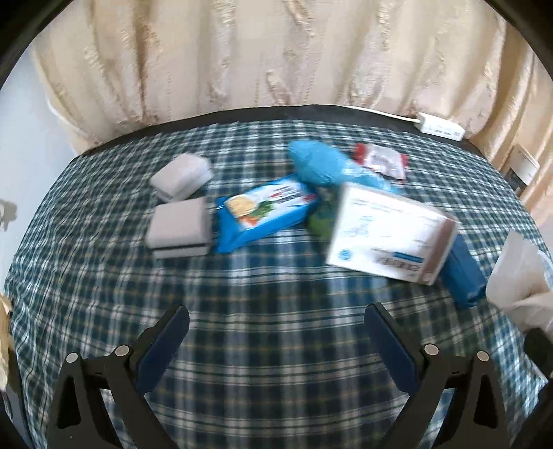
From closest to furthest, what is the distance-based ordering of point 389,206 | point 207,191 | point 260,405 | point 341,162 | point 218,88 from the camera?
point 260,405
point 389,206
point 341,162
point 207,191
point 218,88

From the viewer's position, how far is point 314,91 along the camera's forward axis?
0.350m

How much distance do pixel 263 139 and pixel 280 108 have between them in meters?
0.143

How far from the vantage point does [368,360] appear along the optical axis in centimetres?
12.5

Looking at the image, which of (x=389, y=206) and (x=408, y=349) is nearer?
(x=408, y=349)

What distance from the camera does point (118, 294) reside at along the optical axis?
0.152 m

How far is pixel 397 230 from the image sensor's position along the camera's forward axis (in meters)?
0.138

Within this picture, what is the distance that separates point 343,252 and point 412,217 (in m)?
0.060

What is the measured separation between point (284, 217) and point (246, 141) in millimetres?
180

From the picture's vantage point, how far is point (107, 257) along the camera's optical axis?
0.571 feet

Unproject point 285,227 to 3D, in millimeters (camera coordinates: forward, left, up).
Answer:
(192, -6, 14)

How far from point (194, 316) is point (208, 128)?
1.074ft

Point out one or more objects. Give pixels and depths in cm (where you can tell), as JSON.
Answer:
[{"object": "blue pack", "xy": [463, 272]}, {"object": "white box", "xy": [391, 235], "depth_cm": 14.1}]

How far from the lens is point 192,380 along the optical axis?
11.8 centimetres

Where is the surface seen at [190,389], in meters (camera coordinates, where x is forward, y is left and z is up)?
(0.114, 0.061, -0.104)

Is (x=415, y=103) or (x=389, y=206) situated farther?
(x=415, y=103)

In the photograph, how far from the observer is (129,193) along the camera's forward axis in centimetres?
23.4

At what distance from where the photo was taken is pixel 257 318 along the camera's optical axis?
0.482ft
